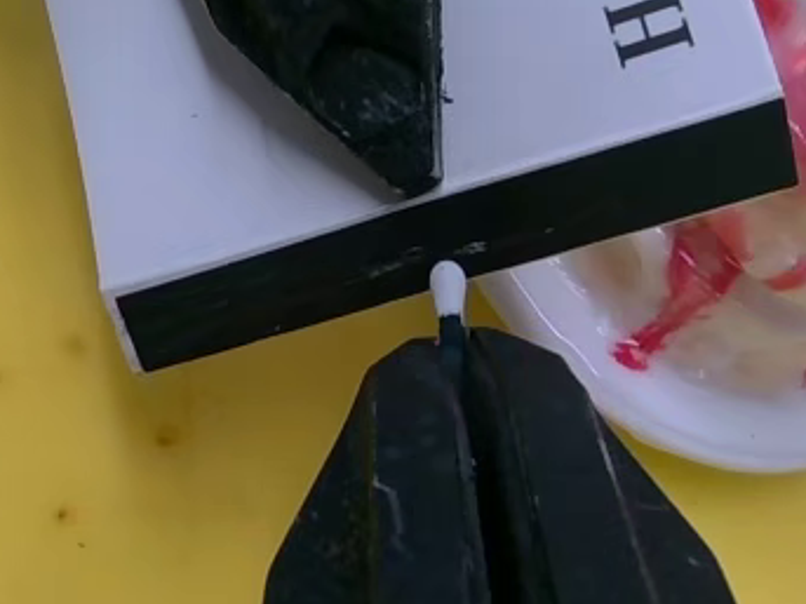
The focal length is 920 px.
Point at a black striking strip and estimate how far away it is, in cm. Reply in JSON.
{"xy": [565, 212], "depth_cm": 10.8}
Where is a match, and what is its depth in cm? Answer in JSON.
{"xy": [445, 290], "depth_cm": 11.0}
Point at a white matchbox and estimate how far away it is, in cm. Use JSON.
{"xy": [532, 95], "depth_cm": 10.6}
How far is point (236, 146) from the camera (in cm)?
11.0
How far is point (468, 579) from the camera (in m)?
0.062
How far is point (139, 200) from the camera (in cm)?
11.1
